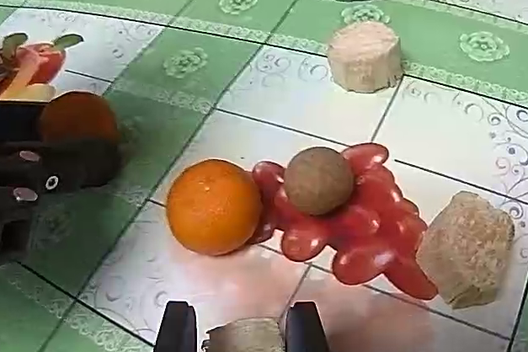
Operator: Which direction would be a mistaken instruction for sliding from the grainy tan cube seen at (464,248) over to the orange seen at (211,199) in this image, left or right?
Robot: Right
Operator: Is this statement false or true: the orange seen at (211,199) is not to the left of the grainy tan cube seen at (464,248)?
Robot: False
